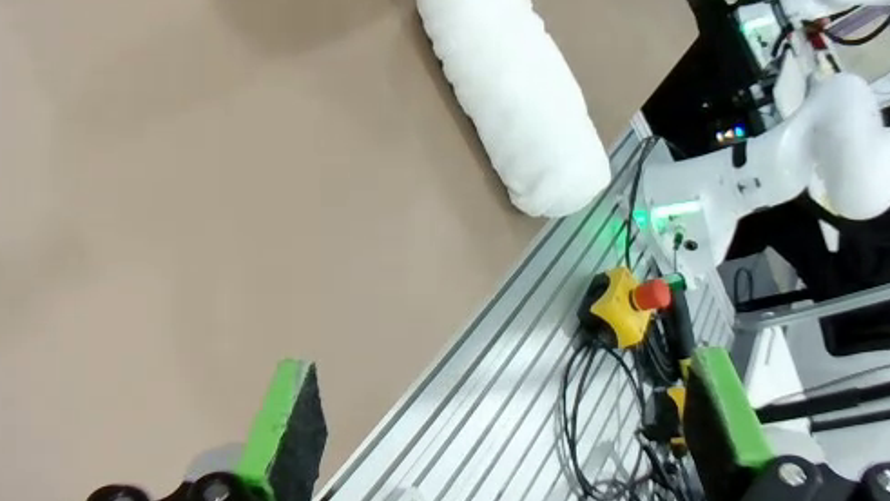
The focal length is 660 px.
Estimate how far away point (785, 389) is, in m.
1.226
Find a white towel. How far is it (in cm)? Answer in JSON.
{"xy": [512, 80], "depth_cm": 48.2}
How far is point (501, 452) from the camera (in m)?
0.638
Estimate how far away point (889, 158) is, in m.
0.791
